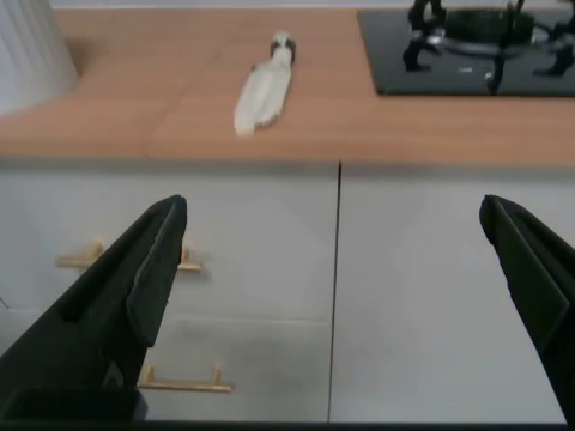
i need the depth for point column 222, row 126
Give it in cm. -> 30.8cm
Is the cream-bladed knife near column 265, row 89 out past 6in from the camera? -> Yes
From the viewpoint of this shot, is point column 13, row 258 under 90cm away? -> Yes
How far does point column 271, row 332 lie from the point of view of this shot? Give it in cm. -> 46.5cm
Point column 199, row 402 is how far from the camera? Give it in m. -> 0.605m
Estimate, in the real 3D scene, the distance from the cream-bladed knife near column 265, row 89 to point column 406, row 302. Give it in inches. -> 10.3in
